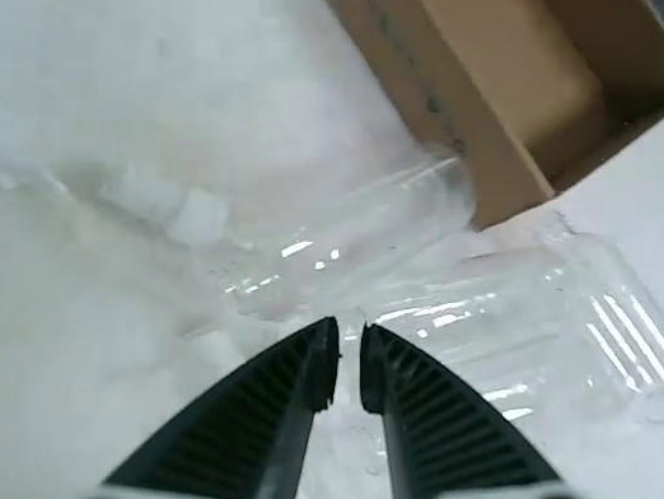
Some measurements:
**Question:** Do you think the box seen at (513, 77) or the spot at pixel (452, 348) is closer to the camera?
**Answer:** The spot at pixel (452, 348)

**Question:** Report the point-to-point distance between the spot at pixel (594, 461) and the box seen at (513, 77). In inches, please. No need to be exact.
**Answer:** 9 in

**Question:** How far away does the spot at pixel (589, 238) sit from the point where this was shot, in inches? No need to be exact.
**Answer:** 13 in

